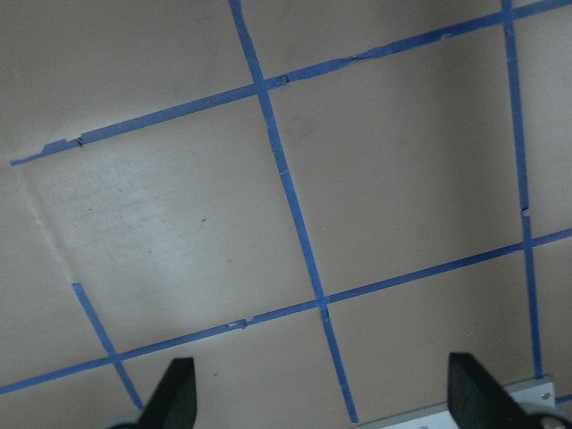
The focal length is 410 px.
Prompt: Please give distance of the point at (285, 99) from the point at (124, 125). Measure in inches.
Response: ~6.1 inches

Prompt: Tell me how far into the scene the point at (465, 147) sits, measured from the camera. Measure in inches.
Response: About 16.6 inches from the camera.

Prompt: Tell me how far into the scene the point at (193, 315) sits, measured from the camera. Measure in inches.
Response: Close to 18.2 inches.

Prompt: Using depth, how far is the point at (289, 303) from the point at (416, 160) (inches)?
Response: About 8.2 inches, straight-line.

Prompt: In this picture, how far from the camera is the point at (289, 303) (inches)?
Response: About 18.4 inches from the camera.

